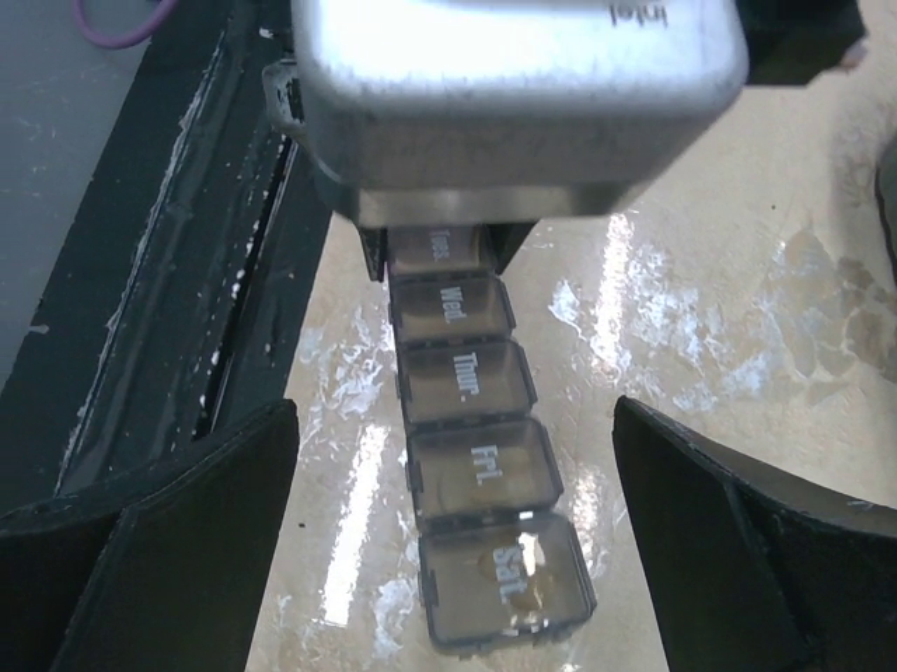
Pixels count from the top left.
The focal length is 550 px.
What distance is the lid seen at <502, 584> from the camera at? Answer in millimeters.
133 mm
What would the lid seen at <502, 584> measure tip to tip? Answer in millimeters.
42 mm
